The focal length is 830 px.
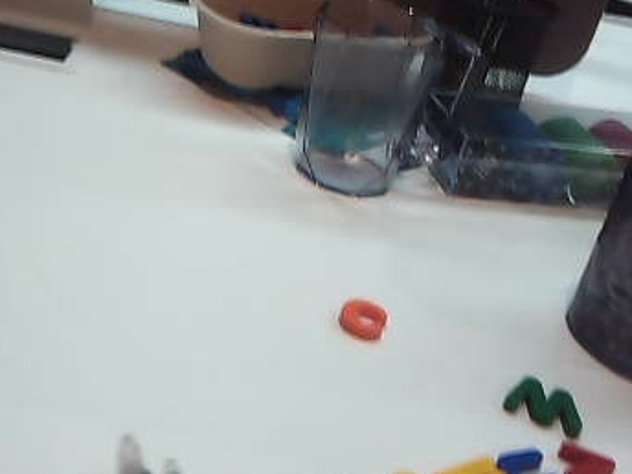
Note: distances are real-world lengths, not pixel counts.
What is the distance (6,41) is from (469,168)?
350 millimetres

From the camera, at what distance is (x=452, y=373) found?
0.398 meters

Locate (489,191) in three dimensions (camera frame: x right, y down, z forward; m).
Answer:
(0.112, -0.030, 0.556)

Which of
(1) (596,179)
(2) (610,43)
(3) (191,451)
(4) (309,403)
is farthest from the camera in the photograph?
(2) (610,43)

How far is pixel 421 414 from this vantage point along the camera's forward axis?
369 mm

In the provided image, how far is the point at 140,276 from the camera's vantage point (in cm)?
40.0

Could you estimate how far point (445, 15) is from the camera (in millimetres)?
638

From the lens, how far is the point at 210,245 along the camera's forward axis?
1.435 ft

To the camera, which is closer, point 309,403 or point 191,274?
point 309,403

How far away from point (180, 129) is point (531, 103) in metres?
0.254

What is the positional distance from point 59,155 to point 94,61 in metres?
0.155

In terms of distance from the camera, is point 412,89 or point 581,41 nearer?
point 412,89

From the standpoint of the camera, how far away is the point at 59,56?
0.598 meters

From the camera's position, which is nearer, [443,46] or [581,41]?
[443,46]

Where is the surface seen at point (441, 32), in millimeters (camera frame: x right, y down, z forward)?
(76, -123, 503)

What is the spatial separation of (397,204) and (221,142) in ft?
0.396

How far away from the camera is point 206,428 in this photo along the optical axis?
0.330 metres

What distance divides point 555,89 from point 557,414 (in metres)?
0.472

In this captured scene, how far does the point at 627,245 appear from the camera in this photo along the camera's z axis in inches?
16.20

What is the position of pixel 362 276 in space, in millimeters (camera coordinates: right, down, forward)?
(24, 20, 447)

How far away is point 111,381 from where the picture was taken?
0.338 metres

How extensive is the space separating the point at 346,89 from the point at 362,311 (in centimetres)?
14.2

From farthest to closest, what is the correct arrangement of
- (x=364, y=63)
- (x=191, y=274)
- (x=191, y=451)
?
1. (x=364, y=63)
2. (x=191, y=274)
3. (x=191, y=451)
